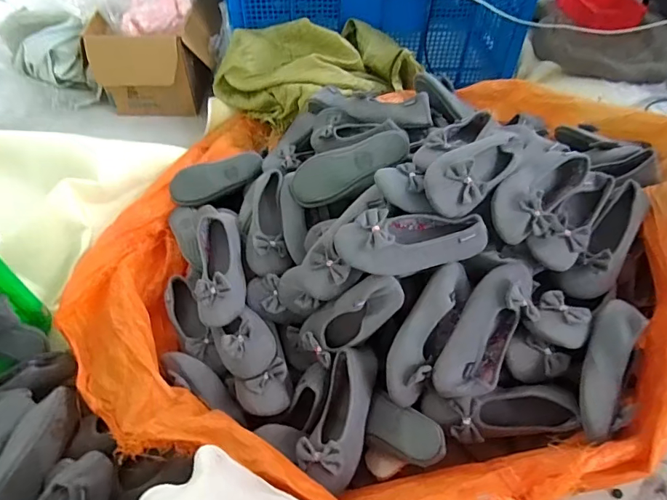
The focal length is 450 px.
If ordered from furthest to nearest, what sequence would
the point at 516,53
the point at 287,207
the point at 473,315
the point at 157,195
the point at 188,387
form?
the point at 516,53
the point at 157,195
the point at 287,207
the point at 188,387
the point at 473,315

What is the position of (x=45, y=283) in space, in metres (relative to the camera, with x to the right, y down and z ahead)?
(-0.723, 0.083, 1.127)

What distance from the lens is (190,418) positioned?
696 mm

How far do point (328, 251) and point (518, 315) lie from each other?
31.9 centimetres

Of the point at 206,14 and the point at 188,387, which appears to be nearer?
the point at 188,387

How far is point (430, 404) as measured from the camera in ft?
2.325

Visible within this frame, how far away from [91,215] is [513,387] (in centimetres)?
106.9

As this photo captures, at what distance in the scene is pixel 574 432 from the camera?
0.683 m

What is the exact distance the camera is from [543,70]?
185.4 cm

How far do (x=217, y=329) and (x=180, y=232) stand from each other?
304 mm

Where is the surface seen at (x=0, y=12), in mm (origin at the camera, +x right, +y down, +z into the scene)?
(-1261, -898, 1682)

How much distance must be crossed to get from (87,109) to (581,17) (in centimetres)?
226.9

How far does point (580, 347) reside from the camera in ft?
2.300

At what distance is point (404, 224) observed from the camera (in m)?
0.758

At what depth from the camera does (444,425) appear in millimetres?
703

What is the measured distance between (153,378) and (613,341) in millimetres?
729

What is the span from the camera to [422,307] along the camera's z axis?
720 mm

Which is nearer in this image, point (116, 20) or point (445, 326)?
point (445, 326)

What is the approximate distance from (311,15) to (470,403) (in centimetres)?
132.7

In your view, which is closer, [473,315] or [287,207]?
[473,315]

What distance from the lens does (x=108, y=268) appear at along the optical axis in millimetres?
974

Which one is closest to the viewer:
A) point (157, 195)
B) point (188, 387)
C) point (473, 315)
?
point (473, 315)

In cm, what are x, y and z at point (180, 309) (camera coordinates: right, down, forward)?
(-31.2, 12.2, 91.5)
